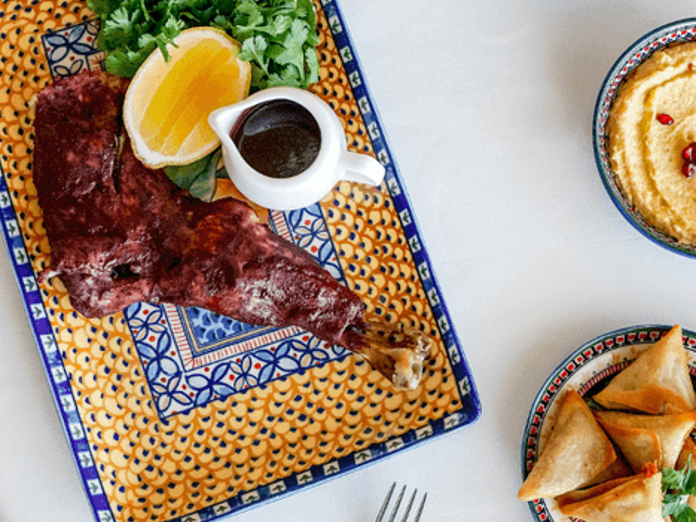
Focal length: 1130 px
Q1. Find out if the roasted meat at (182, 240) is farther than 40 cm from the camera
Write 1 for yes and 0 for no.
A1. 1

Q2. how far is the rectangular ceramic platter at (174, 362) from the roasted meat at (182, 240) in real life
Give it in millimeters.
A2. 70 mm

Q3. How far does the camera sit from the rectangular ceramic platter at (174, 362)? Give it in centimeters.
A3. 62.9 cm

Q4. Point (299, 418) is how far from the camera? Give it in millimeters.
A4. 630 mm

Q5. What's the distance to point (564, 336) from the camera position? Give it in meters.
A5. 0.645 m

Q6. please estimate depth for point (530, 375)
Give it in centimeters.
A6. 64.0 cm

